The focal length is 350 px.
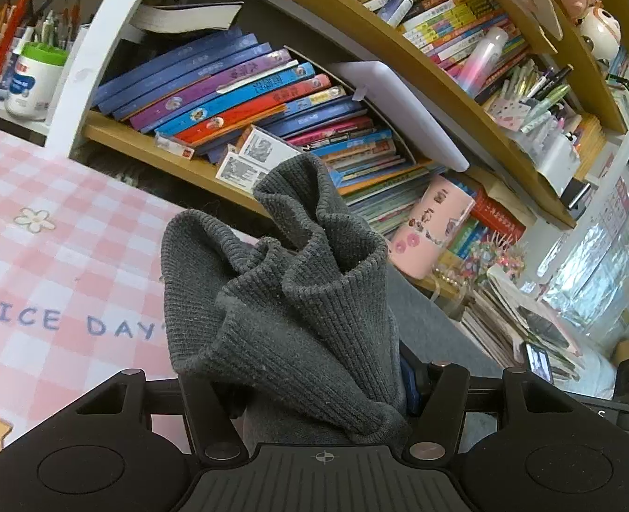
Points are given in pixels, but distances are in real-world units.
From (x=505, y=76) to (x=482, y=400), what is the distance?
0.65 meters

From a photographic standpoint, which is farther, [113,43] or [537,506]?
[113,43]

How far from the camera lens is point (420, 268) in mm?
545

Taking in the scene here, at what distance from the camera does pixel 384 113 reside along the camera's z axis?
480 millimetres

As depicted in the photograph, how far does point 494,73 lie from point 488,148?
150 millimetres

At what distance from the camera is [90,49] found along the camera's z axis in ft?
0.90

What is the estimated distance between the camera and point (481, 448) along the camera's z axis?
0.181ft

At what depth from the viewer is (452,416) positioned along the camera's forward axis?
0.07 metres

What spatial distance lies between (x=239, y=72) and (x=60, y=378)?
0.42 meters

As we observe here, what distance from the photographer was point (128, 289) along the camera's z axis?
23.0 centimetres

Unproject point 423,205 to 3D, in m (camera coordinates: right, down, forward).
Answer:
(0.172, -0.080, 0.530)

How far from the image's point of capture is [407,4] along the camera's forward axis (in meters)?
0.39

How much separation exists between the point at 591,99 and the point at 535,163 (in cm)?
31.1

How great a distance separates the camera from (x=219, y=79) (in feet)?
1.36

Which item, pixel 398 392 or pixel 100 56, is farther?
pixel 100 56

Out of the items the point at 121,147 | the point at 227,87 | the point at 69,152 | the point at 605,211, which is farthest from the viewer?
the point at 605,211

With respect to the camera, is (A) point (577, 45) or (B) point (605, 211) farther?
(B) point (605, 211)

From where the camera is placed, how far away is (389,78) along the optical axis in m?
0.37

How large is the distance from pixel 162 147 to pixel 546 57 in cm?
73.4

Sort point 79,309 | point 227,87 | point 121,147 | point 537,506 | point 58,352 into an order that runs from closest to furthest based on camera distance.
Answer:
point 537,506 < point 58,352 < point 79,309 < point 121,147 < point 227,87

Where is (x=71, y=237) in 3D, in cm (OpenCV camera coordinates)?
(-19.7, -1.6, 23.2)

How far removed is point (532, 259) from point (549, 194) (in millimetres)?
200

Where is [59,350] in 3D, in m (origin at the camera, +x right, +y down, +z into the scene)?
(-0.143, 0.051, 0.151)
